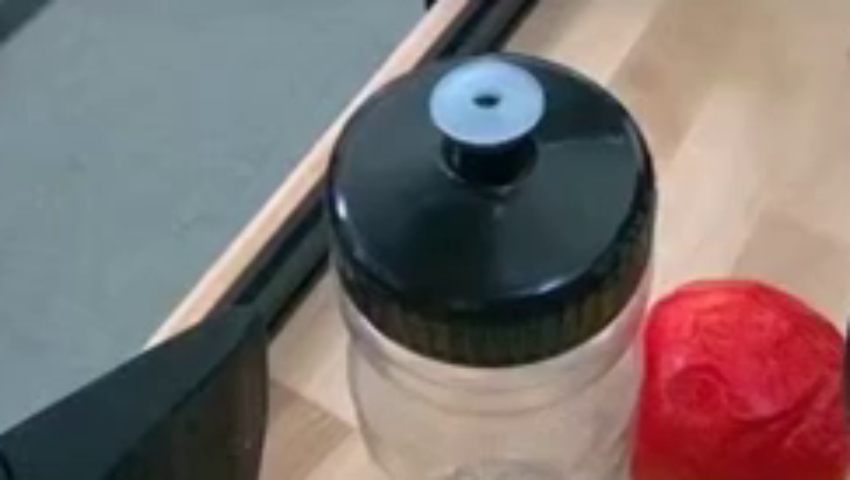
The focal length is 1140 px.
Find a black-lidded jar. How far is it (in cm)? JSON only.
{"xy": [494, 162], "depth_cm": 21.2}
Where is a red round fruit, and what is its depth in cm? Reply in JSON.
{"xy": [743, 457], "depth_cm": 33.9}
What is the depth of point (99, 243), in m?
1.531
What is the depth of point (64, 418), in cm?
7.9
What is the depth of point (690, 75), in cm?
52.0
